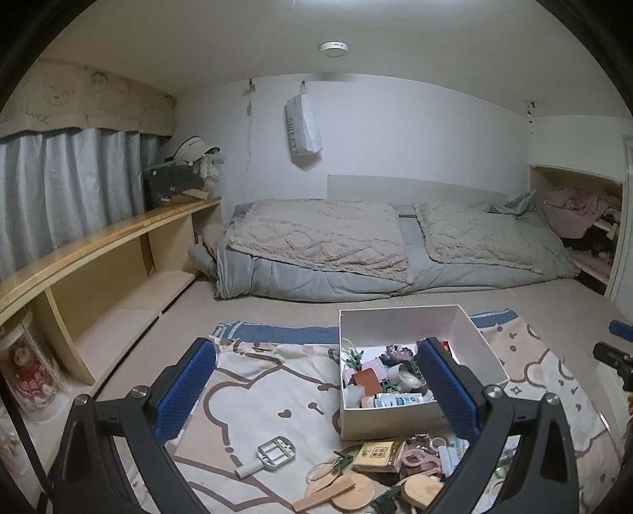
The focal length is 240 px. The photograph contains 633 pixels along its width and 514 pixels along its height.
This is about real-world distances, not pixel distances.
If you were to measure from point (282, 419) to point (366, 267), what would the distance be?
24.04 inches

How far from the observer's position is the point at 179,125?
1.02 meters

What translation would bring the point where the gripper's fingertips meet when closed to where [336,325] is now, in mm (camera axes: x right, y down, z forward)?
(66, 127, 585)

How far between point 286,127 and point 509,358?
1.30m

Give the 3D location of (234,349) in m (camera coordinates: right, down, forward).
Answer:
(-0.192, 0.188, 0.538)

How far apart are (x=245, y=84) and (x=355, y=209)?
88.4 centimetres

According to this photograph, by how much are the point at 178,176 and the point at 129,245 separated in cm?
38.2

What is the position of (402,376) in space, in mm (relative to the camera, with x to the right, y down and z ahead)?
(176, 211, 430)

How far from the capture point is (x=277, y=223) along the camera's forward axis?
90.8cm

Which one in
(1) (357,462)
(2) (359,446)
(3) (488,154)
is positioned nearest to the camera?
(1) (357,462)

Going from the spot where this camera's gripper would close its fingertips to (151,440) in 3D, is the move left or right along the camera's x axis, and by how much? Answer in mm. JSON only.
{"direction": "left", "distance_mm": 44}

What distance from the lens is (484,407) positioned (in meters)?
0.06

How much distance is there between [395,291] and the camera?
2.826 feet

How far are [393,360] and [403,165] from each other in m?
1.02

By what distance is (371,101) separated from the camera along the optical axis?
99.0 cm

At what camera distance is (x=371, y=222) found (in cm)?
99.7

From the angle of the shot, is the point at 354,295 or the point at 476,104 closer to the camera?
the point at 354,295

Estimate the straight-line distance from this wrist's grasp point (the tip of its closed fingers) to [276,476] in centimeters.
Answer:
33.4

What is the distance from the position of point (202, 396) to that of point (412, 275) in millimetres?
789

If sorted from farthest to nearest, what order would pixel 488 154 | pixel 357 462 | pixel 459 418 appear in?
1. pixel 488 154
2. pixel 357 462
3. pixel 459 418

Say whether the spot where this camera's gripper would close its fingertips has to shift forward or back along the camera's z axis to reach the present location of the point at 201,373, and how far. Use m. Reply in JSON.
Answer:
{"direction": "back", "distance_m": 0.041}

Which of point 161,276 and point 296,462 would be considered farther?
point 161,276

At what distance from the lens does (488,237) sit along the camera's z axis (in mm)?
896

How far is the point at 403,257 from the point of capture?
887 mm

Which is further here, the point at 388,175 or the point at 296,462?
the point at 388,175

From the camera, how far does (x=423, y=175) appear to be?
113.7cm

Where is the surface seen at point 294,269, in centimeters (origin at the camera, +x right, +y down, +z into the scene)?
(-6.8, -0.6, 84.6)
